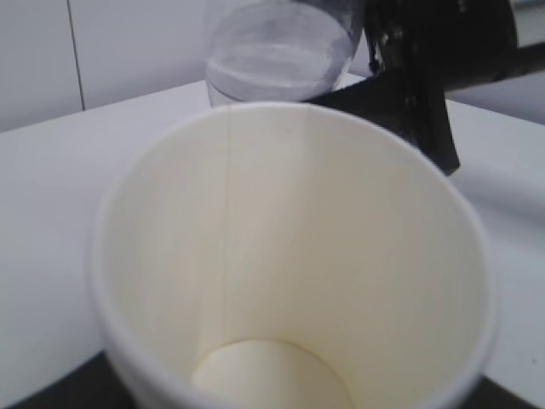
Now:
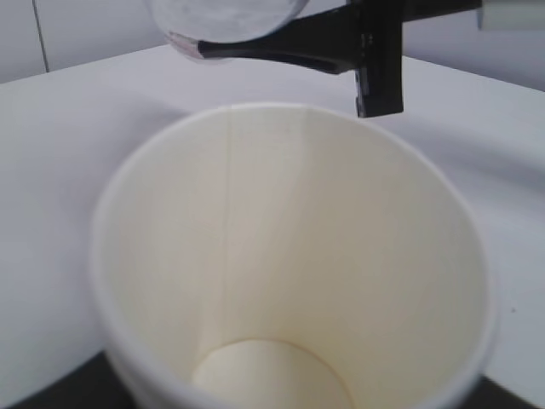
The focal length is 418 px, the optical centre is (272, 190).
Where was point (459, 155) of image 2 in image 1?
[478, 197]
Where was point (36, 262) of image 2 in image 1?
[74, 300]
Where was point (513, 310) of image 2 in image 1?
[531, 361]
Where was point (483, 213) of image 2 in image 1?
[502, 259]
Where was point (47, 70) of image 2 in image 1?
[83, 108]
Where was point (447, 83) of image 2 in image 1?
[466, 120]
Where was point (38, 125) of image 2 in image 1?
[76, 164]
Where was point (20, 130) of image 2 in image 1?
[60, 169]
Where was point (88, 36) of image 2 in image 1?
[122, 75]
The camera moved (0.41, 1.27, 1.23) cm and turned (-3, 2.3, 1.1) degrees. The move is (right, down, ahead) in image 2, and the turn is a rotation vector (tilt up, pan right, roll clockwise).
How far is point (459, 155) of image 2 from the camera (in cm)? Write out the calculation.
Match in image 1: (478, 197)
Lens distortion: small
Without the rotation = (478, 197) rotated by (3, -2.3, -1.1) degrees = (458, 171)
Parallax in y = 171 - 155 = 16 px
Pixels from centre = 171 - 190 = -19 px
Depth = (focal length × move down - pixels from centre × move ahead) / parallax = (418 × 1.27 - (-19) × 1.23) / 16 = (530.86 - (-23.37)) / 16 = 554.23 / 16 = 34.6 cm
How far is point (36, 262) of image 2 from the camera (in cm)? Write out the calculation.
Match in image 1: (74, 300)
Lens distortion: small
Without the rotation = (74, 300) rotated by (3, -2.3, -1.1) degrees = (58, 283)
Parallax in x = 58 - 36 = 22 px
Pixels from centre = 58 - 272 = -214 px
Depth = (focal length × move right - pixels from centre × move ahead) / parallax = (418 × 0.41 - (-214) × 1.23) / 22 = (171.38 - (-263.22)) / 22 = 434.6 / 22 = 19.8 cm
